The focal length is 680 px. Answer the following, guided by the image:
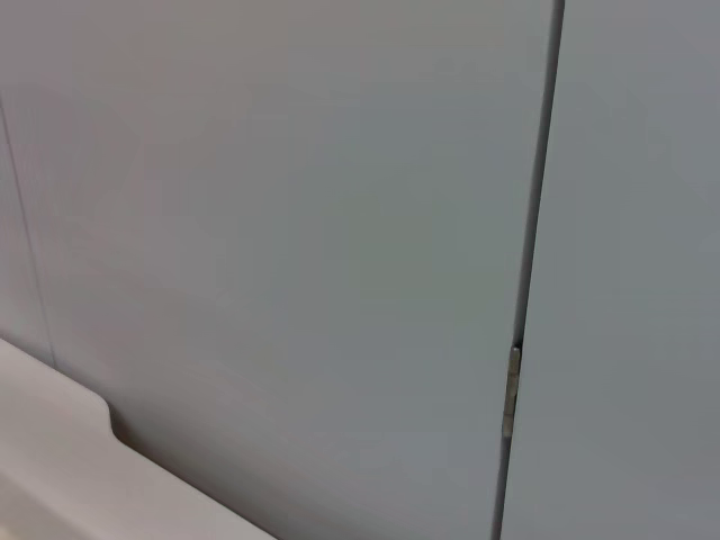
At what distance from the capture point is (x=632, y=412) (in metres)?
0.267

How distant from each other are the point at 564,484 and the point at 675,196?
5.45 inches

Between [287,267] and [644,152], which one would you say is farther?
[287,267]

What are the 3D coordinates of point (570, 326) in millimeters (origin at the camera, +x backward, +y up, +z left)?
(-270, -22, -80)

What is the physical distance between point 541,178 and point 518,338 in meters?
0.071

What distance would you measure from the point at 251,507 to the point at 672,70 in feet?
1.248

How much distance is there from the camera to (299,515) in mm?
435

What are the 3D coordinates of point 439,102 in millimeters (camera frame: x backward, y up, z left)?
(-259, 64, -27)

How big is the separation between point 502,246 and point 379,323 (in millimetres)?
83

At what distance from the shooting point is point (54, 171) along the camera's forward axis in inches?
18.15

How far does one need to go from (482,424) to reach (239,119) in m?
0.187

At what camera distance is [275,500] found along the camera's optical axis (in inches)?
17.55

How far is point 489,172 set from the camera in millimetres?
260

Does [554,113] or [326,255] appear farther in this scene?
[326,255]

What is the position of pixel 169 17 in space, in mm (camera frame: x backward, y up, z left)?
(-339, 126, 98)

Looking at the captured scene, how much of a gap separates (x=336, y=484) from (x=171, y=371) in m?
0.144

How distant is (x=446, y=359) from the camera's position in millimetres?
312

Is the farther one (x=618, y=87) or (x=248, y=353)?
(x=248, y=353)

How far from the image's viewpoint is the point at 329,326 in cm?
35.2

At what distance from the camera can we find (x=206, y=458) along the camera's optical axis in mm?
480

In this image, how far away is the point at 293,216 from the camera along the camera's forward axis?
0.338 metres
